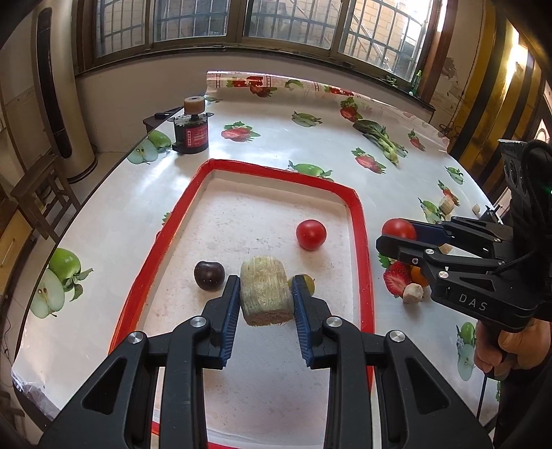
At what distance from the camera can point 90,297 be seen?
15.4cm

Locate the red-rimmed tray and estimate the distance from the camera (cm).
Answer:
(358, 221), 23.9 cm

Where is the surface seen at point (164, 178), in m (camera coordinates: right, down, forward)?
(-0.145, -0.069, 0.277)

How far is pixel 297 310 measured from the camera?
0.310 feet

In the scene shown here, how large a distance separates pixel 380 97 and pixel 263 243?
1366 mm

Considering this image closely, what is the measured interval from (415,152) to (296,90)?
1.298 ft

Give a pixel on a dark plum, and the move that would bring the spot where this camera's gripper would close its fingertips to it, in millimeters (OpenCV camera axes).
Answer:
(209,276), offset (-47, 7, 42)

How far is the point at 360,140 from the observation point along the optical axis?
0.452 metres

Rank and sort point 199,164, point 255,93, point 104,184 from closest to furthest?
point 104,184, point 199,164, point 255,93

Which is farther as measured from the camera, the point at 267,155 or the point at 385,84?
the point at 385,84

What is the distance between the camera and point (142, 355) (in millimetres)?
56

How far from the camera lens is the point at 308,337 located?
0.072 meters

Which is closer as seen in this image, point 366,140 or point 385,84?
point 366,140

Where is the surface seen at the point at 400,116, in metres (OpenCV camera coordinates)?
(0.435, -0.354, 0.516)

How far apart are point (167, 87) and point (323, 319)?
1584 mm

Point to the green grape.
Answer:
(309, 282)

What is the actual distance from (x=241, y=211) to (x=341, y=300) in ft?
0.492

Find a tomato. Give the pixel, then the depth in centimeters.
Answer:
(311, 234), 21.1 centimeters

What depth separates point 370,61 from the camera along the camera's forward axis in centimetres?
99.2

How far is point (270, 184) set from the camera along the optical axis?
281mm

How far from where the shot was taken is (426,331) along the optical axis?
17.6 cm
